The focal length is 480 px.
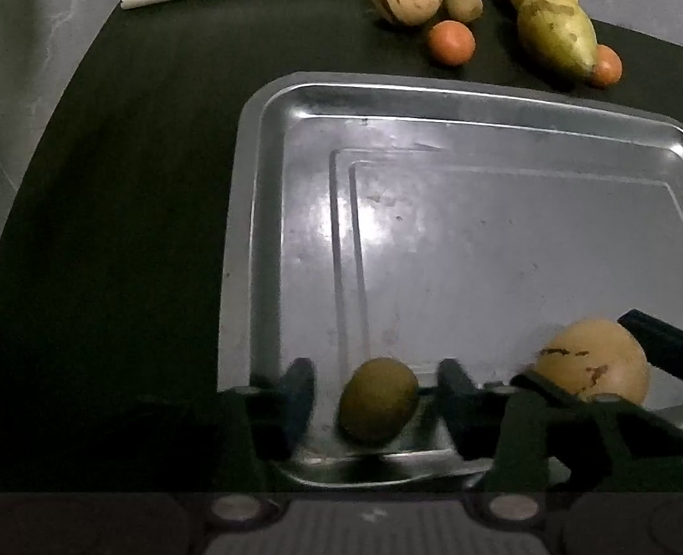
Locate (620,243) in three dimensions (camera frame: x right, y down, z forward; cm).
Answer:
(14.5, -1.7, 21.8)

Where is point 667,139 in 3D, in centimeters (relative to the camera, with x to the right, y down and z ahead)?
(21.4, -8.9, 25.1)

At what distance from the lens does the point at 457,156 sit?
234 mm

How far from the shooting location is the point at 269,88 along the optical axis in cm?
22.5

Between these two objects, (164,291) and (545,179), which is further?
(545,179)

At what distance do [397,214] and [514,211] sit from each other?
0.194ft

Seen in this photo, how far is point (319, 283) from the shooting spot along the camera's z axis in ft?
0.64

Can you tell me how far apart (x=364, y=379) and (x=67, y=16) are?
1.311 ft

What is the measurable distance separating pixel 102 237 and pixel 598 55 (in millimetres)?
316

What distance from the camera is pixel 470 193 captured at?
0.734 feet

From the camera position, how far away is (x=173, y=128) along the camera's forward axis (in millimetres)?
235

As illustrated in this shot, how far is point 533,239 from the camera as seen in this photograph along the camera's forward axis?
0.21 metres

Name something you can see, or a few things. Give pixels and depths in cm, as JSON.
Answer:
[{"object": "small green-brown kiwi", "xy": [378, 398], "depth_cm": 15.2}, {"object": "metal tray", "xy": [499, 101], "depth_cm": 24.0}, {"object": "green pear", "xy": [553, 34], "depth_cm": 24.3}, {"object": "tan round fruit", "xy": [595, 359], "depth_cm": 14.3}]

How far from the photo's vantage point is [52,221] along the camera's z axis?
20.4cm

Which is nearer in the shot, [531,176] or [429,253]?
[429,253]

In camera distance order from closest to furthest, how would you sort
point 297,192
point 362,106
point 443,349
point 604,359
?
1. point 604,359
2. point 443,349
3. point 297,192
4. point 362,106

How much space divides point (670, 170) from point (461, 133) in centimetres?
14.7

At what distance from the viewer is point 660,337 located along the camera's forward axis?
150 millimetres
